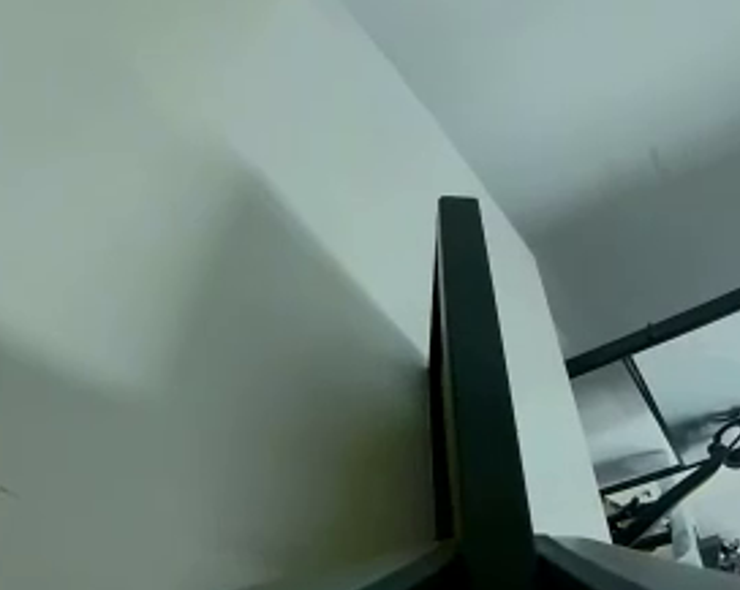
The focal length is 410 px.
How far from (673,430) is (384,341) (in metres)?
1.17

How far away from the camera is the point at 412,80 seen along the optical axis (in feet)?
2.03

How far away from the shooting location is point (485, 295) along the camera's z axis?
11.5 cm

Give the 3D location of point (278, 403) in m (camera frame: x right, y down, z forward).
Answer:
(-0.032, 0.037, 0.143)

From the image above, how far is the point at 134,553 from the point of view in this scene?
0.09 meters

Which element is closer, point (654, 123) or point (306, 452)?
point (306, 452)

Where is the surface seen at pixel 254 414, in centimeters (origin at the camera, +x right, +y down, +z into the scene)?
(-3.9, 3.8, 13.3)

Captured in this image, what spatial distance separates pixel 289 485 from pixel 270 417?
0.077 feet

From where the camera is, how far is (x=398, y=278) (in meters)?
0.25

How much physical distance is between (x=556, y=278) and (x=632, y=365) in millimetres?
313

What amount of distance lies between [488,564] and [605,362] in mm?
683

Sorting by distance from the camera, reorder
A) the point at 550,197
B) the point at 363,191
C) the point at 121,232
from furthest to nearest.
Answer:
the point at 550,197, the point at 363,191, the point at 121,232

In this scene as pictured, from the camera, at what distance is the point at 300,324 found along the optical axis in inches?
6.65

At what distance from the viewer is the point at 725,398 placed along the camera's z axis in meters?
0.77

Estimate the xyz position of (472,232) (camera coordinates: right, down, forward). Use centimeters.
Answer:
(3.2, -2.1, 13.0)

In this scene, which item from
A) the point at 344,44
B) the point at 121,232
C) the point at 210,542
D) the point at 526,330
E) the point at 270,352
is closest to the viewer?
the point at 210,542

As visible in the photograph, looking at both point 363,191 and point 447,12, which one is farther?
point 447,12

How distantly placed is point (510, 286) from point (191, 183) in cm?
37.3

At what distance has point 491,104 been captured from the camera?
63.3cm

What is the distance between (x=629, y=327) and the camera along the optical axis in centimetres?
102.5

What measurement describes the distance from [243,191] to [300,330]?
63 mm

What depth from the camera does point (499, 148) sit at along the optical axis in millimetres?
690

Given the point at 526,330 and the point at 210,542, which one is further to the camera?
the point at 526,330
